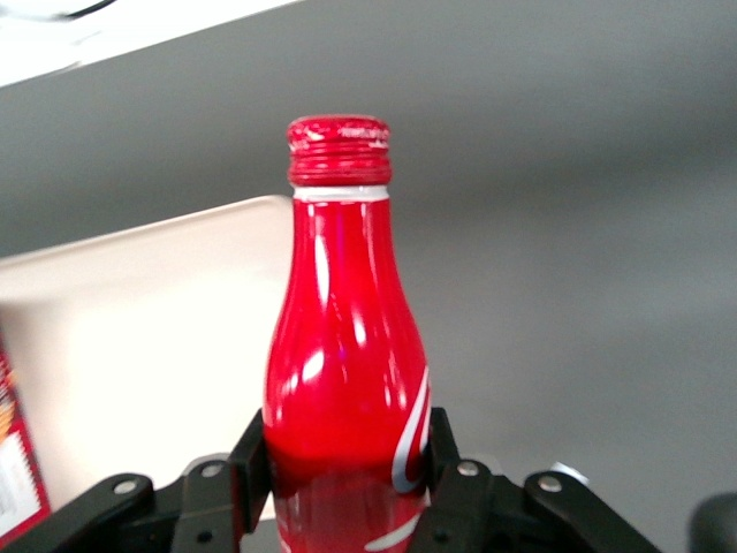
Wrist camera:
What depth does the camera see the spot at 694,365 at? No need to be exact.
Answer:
337 mm
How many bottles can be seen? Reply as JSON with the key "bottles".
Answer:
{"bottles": 1}
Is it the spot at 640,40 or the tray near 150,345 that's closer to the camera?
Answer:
the spot at 640,40
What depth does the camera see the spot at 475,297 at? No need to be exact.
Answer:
350 mm
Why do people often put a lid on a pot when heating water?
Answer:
A lid keeps the heat in, so the water boils sooner.
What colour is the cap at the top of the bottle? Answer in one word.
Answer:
Red
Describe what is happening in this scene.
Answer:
A black gripper has its jaws on either side of a shiny bottle with a screw cap. Behind it is a pale, flat tray-like object against a plain grey background. Part of a package with a printed design shows at the left edge.
